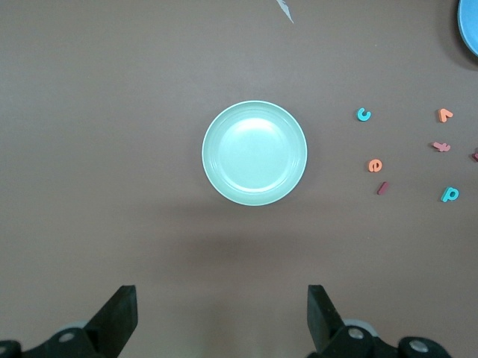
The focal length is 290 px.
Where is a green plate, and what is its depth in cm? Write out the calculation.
Pixel: (255, 145)
Opposite edges: (202, 153), (306, 153)
Span in the image = 306 - 202 = 104 px
Physical span ≈ 19.5 cm
Depth = focal length · physical span / span in the image = 290 · 19.5 / 104 = 54.4 cm
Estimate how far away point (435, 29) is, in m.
0.530
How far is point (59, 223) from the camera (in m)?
0.588
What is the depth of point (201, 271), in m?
0.601
